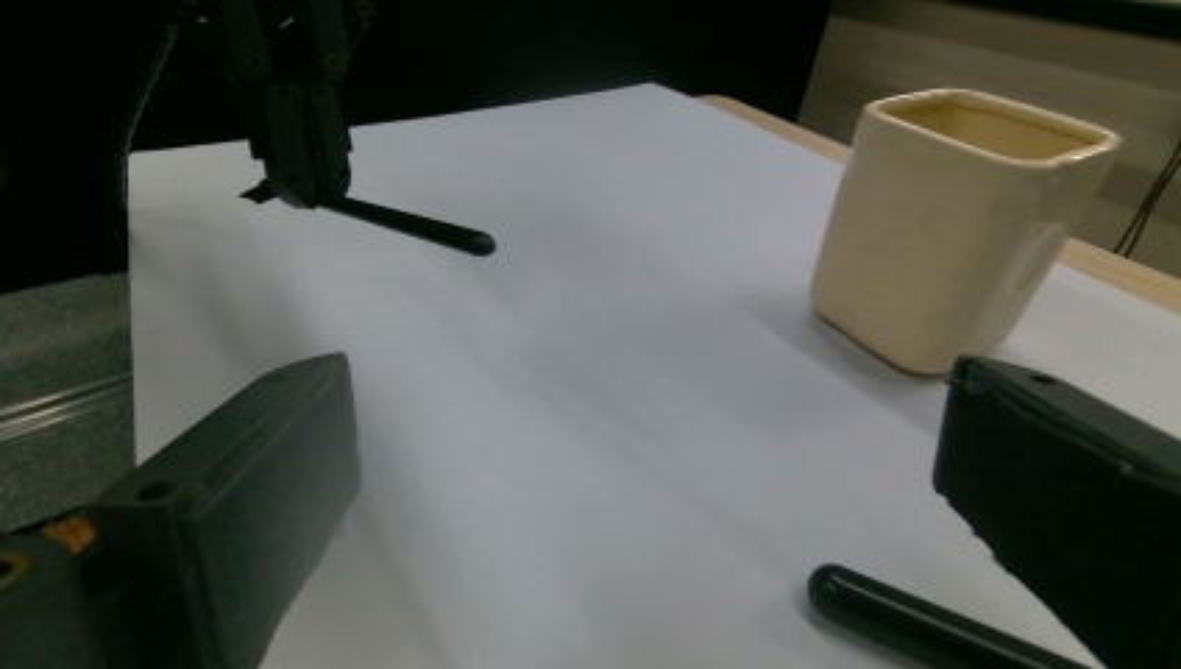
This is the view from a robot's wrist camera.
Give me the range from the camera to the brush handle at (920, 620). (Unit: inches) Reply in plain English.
In this image, the depth of the brush handle at (920, 620) is roughly 7.0 in.
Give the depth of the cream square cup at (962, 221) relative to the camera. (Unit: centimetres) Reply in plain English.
Measured from the camera, the cream square cup at (962, 221) is 23.7 cm away.
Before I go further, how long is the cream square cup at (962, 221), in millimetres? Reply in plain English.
The longest visible dimension of the cream square cup at (962, 221) is 137 mm.
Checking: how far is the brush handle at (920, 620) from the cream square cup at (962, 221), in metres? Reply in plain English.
In the real scene, the brush handle at (920, 620) and the cream square cup at (962, 221) are separated by 0.150 m, point to point.
